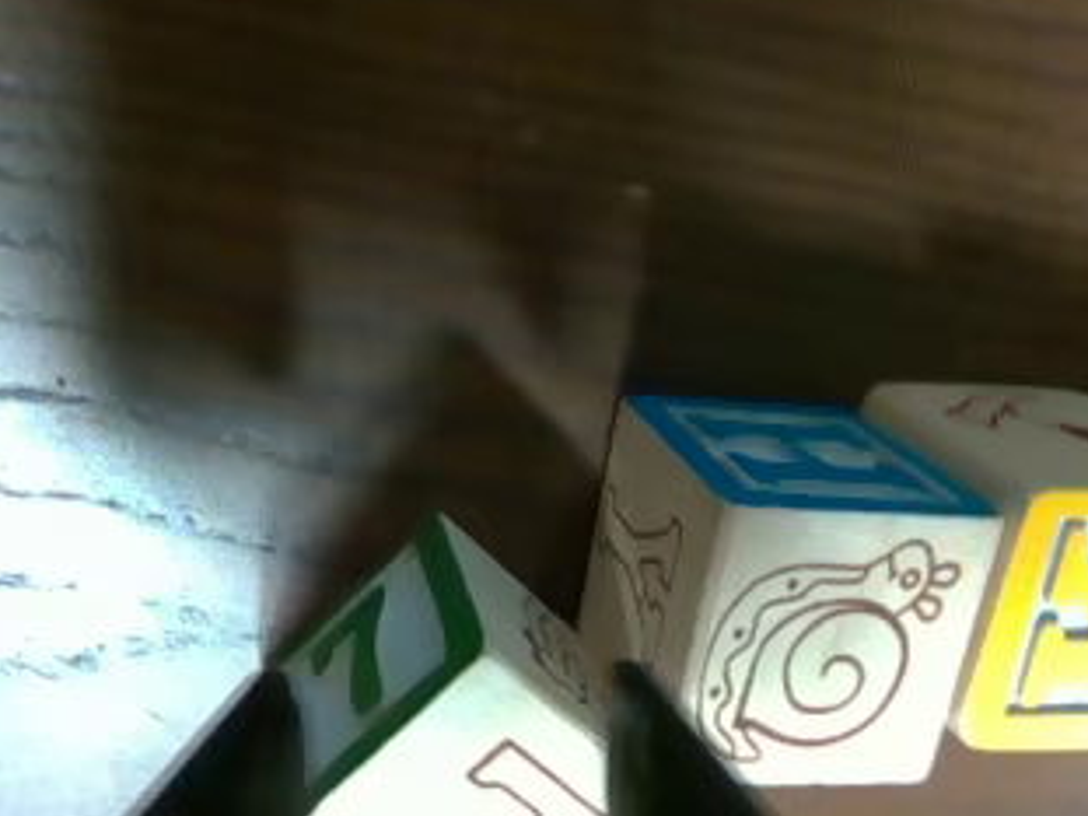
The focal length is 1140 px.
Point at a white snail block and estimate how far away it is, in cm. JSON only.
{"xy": [788, 541], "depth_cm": 10.3}
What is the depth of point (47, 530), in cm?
12.4
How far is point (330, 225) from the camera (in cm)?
11.9
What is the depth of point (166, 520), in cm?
12.6
